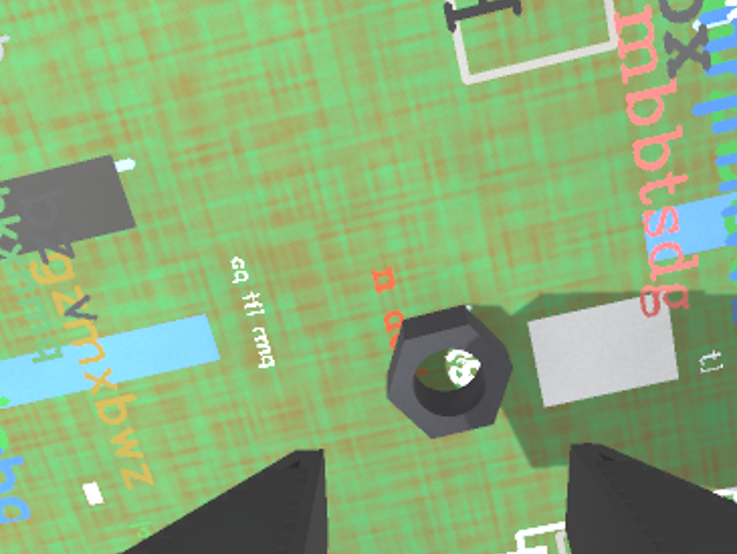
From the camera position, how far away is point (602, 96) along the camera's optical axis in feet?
0.596

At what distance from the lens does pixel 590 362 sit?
0.201 m

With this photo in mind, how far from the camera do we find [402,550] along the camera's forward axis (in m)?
0.218

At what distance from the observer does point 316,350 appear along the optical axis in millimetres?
201

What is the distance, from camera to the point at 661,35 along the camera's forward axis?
0.178 m

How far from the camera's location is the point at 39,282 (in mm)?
197

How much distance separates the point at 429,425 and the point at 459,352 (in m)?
0.020

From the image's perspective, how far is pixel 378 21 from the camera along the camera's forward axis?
0.584ft

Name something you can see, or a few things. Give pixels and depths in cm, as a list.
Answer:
- nut (459, 401): 19.7 cm

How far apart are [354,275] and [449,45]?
0.056m

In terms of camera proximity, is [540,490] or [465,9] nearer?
[465,9]

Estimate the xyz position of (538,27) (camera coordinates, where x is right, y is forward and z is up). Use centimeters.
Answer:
(3.6, 17.8, 5.3)

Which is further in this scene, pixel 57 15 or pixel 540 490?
pixel 540 490

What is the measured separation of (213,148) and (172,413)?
67mm

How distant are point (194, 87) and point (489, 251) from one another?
76 millimetres

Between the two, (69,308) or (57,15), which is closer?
(57,15)

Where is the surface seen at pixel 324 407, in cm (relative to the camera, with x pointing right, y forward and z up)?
(-1.1, 20.6, -3.2)

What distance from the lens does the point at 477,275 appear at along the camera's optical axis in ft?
0.639
